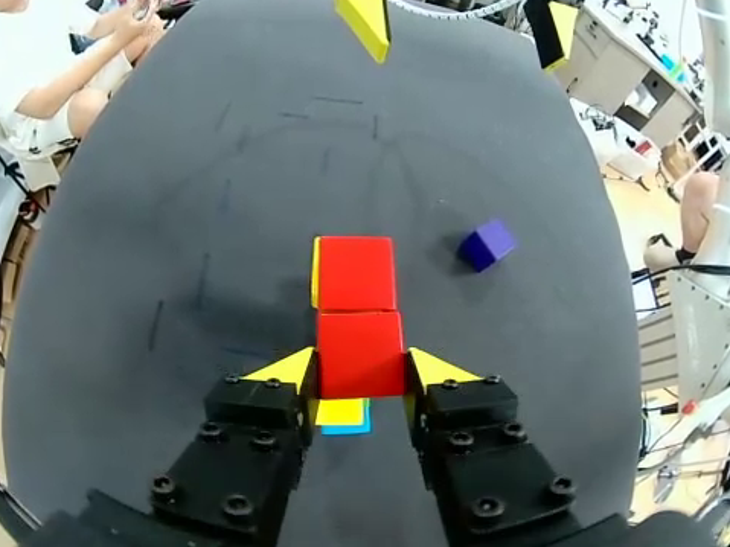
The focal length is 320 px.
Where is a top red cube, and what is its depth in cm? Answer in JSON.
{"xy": [357, 281], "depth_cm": 11.8}
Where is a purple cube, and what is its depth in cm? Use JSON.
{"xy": [489, 243], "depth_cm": 24.8}
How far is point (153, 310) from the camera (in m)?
0.21
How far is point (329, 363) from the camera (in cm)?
10.5
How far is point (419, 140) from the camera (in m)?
0.33
